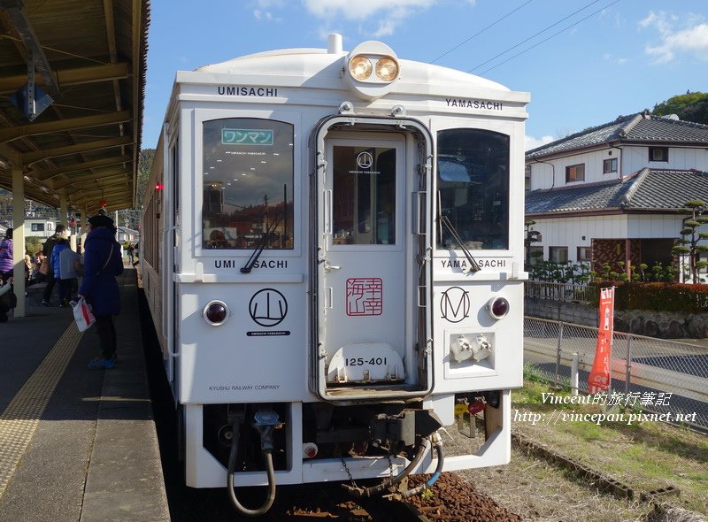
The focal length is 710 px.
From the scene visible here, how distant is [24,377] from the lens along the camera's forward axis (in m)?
7.21

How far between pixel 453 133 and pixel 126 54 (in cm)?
475

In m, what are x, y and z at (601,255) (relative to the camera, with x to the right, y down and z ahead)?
(8.28, -0.19, 23.88)

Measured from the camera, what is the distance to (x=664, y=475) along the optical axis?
617 cm

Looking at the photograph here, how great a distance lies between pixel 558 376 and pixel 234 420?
21.7ft

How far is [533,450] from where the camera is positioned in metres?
6.68

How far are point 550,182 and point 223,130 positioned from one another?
88.5 feet

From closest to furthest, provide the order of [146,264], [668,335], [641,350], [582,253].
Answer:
[641,350], [146,264], [668,335], [582,253]

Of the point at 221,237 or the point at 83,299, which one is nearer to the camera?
the point at 221,237

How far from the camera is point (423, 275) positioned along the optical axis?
4.68m

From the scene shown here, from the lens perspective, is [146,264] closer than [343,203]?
No

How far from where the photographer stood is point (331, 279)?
4727mm

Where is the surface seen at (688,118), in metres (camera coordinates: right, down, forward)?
(20.55, -8.79, 43.88)

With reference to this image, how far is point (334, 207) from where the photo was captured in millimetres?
4770

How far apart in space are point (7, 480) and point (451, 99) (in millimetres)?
3731

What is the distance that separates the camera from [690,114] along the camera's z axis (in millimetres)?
43906

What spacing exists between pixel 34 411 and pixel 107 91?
196 inches

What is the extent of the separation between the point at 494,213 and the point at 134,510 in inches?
120

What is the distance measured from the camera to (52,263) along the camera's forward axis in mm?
13836

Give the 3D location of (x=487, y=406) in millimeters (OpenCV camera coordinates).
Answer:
(989, 1081, 5297)

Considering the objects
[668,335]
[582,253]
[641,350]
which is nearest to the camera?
[641,350]

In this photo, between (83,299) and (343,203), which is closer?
(343,203)

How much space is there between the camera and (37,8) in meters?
6.21
